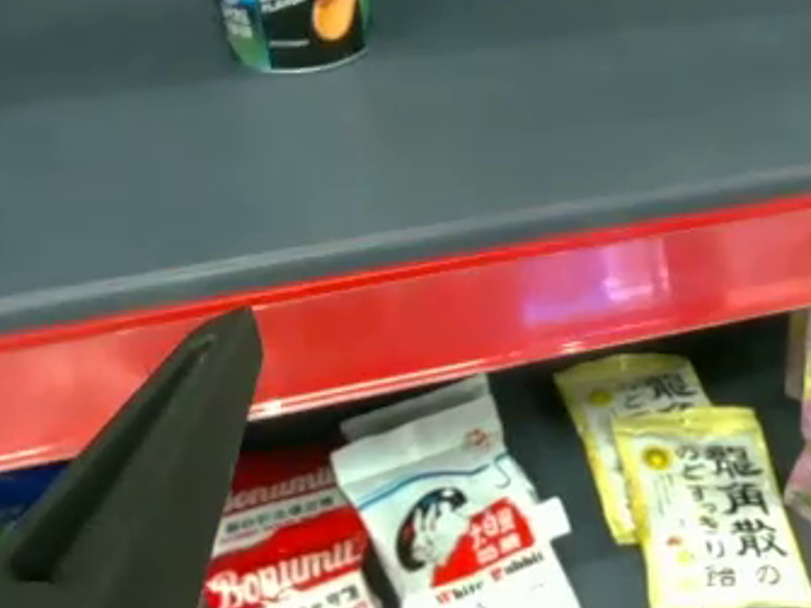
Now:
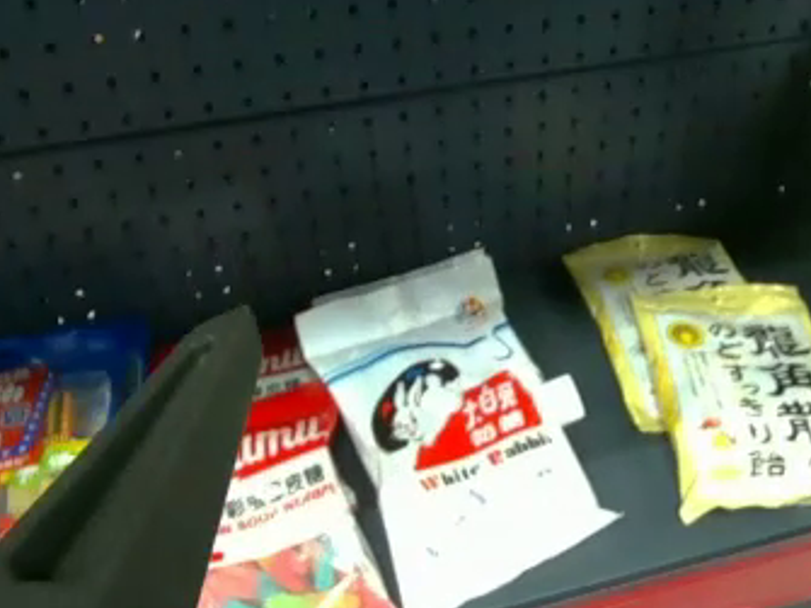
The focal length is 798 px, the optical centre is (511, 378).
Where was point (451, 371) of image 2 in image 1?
[460, 498]
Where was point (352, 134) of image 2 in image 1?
hidden
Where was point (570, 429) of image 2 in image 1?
[557, 543]
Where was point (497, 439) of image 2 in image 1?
[498, 558]
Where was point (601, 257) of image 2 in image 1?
[587, 378]
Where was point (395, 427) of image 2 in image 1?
[415, 549]
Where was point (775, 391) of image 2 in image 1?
[730, 509]
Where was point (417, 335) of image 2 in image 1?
[431, 464]
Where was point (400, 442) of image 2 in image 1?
[419, 562]
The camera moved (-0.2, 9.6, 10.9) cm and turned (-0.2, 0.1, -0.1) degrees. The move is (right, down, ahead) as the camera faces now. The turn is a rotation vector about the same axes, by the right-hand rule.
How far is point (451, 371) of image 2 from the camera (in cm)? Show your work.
Match in image 1: (460, 498)
Lens distortion: small
Corrected for the turn = (460, 498) rotated by (0.2, -0.1, 0.1) degrees = (458, 495)
Parallax in y = 495 - 371 = 124 px
Pixels from centre = 495 - 378 = 117 px
Depth = (focal length · move down - pixels from centre · move ahead) / parallax = (798 · 9.6 - 117 · 10.9) / 124 = (7660.8 - 1275.3) / 124 = 6385.5 / 124 = 51.5 cm
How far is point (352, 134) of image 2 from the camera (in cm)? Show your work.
Match in image 1: hidden, so can't triangulate
Depth ≈ 53.0 cm
